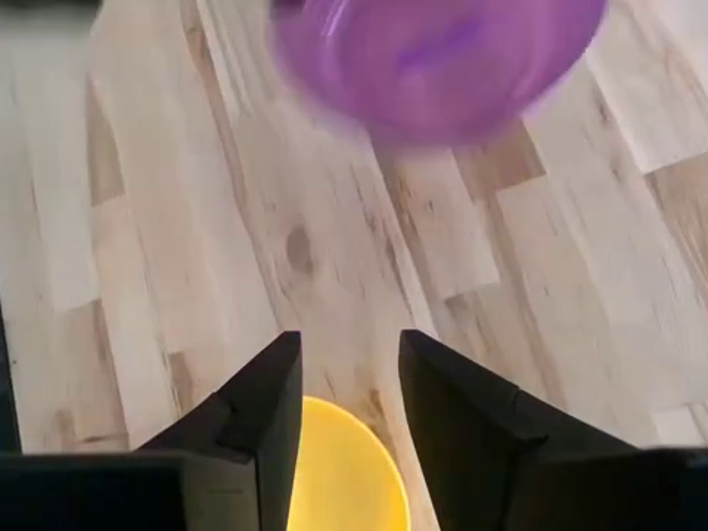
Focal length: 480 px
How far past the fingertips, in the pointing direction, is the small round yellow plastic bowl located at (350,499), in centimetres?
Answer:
11.8 cm
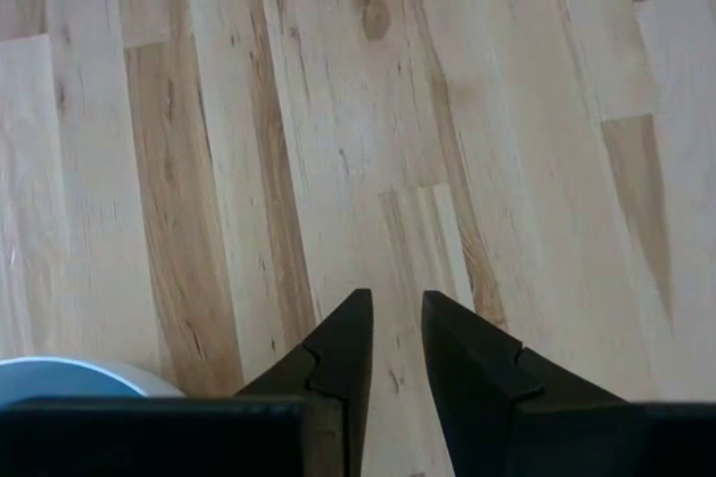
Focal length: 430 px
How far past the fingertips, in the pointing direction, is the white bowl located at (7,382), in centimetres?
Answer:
5.7 cm
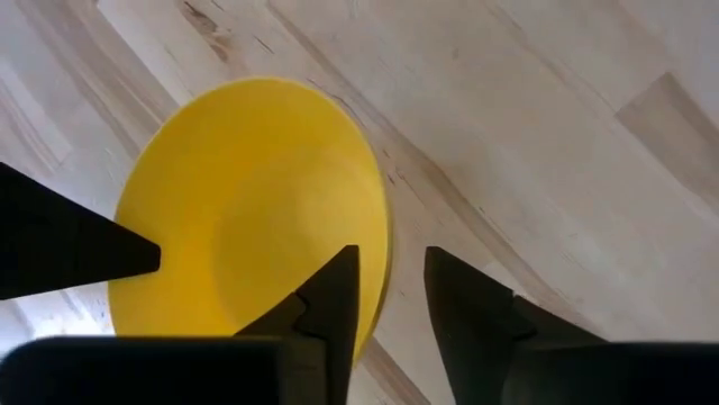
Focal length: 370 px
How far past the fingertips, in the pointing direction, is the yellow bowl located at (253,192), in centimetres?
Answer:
6.5 cm
